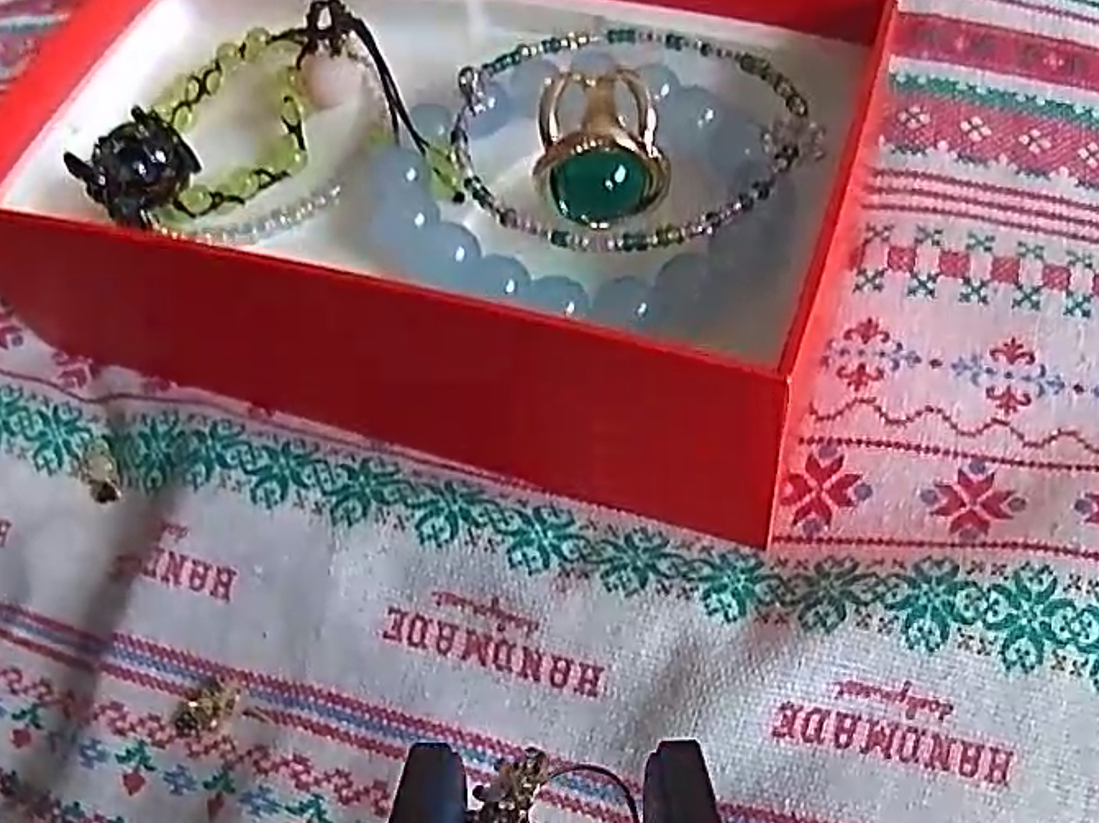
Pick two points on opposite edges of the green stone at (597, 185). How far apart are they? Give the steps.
Actual span: about 1.7 cm
Edges: (551, 201), (646, 169)
Span in pixels = sqrt((646 - 551)^2 + (201 - 169)^2) = 100 px
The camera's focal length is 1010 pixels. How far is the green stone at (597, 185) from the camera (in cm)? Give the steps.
Depth = focal length * actual span / span in pixels = 1010 * 1.7 / 100 = 17.2 cm
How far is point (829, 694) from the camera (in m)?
0.160
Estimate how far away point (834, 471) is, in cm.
18.4
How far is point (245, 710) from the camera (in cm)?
18.1
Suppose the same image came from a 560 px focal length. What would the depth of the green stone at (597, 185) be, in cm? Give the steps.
Depth = focal length * actual span / span in pixels = 560 * 1.7 / 100 = 9.5 cm
